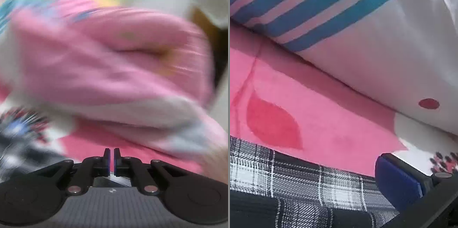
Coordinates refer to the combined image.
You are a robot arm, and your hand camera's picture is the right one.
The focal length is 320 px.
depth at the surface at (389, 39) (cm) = 28.0
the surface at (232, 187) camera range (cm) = 15.6
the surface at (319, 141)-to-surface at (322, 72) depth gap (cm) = 7.6
